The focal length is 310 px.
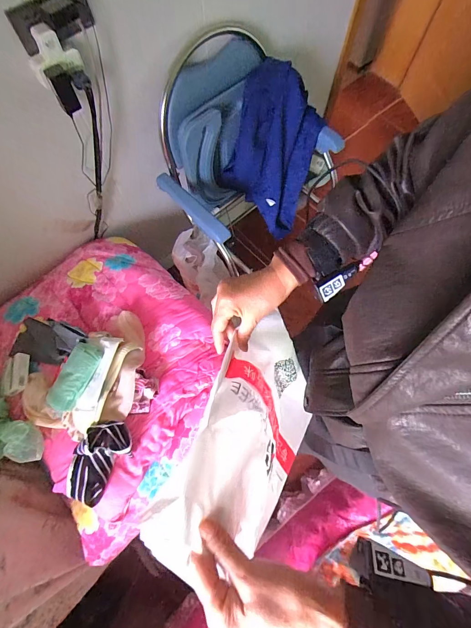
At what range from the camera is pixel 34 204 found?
870 millimetres

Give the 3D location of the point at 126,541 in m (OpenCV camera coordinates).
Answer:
(-0.255, 0.534, 0.736)

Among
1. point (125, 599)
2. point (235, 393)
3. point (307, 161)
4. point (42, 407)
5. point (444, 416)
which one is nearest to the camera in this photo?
point (444, 416)

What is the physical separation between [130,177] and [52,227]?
350 mm

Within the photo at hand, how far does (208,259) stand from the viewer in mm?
1061

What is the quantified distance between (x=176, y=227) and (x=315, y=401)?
0.96m

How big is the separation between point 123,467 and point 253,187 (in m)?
0.93

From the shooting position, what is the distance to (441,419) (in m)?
0.21

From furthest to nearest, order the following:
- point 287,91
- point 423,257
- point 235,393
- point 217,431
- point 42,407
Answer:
1. point 287,91
2. point 42,407
3. point 235,393
4. point 217,431
5. point 423,257

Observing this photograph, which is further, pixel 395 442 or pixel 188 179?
pixel 188 179

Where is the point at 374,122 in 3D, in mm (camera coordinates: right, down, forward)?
(739, -1017, 1668)

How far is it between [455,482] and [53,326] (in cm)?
87.5

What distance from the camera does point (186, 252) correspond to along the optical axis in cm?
103.2

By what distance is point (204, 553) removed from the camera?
0.27 m

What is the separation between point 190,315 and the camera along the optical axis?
874 millimetres

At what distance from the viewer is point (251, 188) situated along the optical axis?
109.7cm

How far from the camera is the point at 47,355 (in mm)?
811

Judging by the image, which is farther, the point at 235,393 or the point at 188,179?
the point at 188,179

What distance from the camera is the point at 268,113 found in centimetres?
93.7

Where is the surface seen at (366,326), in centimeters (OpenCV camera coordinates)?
(10.8, 1.0, 25.7)

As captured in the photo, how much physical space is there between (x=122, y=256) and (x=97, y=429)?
0.50 metres

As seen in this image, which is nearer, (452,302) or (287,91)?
(452,302)
